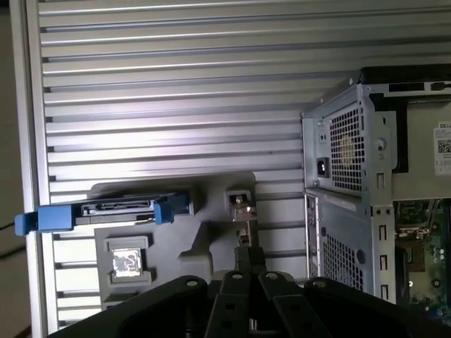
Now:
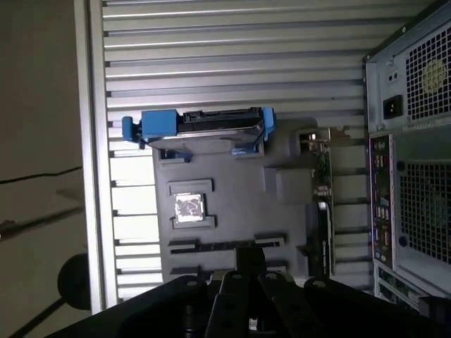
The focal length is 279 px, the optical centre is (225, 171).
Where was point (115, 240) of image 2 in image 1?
[57, 292]
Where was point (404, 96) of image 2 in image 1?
[330, 161]
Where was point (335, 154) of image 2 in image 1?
[273, 207]
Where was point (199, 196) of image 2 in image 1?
[135, 251]
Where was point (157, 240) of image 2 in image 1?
[98, 291]
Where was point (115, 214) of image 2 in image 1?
[57, 266]
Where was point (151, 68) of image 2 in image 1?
[91, 123]
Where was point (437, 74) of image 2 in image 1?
[348, 150]
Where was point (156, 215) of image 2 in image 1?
[96, 267]
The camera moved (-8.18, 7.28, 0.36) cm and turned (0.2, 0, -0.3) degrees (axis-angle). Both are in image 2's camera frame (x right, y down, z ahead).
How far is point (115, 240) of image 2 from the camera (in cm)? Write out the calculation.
Same point in image 1: (57, 292)
Lens distortion: small
Without the rotation = (57, 292) rotated by (-0.2, 0, 0.3) degrees = (56, 292)
Disparity in x = 56 - 115 = -59 px
Pixels from centre = 56 - 225 = -169 px
Depth = (focal length · move right - pixels from centre · move ahead) / disparity = (279 · (-8.18) - (-169) · 0.36) / (-59) = (-2282.22 - (-60.84)) / (-59) = -2221.38 / (-59) = 37.7 cm
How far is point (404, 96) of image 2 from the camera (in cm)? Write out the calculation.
Same point in image 1: (330, 161)
Lens distortion: small
Without the rotation = (330, 161) rotated by (-0.2, 0, 0.3) degrees = (330, 163)
Disparity in x = 330 - 404 = -74 px
Pixels from centre = 330 - 225 = 105 px
Depth = (focal length · move right - pixels from centre · move ahead) / disparity = (279 · (-8.18) - 105 · 0.36) / (-74) = (-2282.22 - 37.8) / (-74) = -2320.02 / (-74) = 31.4 cm
